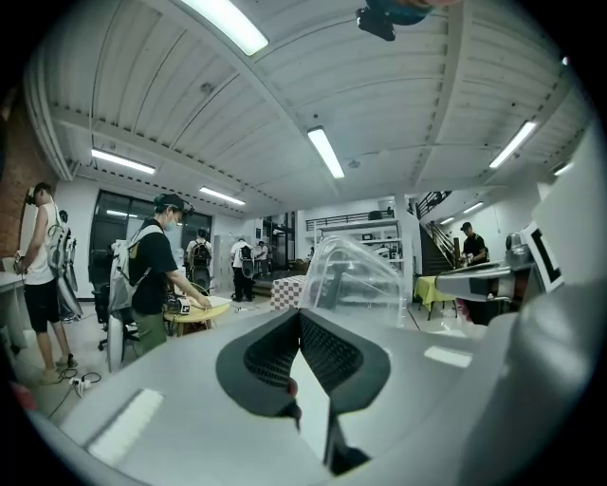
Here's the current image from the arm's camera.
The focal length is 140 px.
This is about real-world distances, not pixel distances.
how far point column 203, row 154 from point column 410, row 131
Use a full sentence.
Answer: From point column 203, row 154 to point column 410, row 131 it is 3.47 m.
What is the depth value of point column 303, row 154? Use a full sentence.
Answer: In this image, the depth of point column 303, row 154 is roughly 2.34 m.
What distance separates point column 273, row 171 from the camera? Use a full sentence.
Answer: Along the camera's viewing axis, point column 273, row 171 is 2.86 m out.
